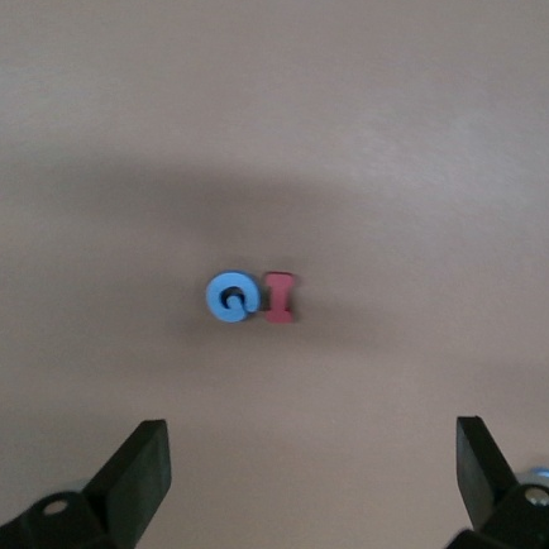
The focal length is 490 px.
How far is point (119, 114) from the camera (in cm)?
29.0
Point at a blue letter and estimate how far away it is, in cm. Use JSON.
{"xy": [232, 295], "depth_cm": 30.6}
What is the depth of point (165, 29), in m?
0.283
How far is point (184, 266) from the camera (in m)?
0.305
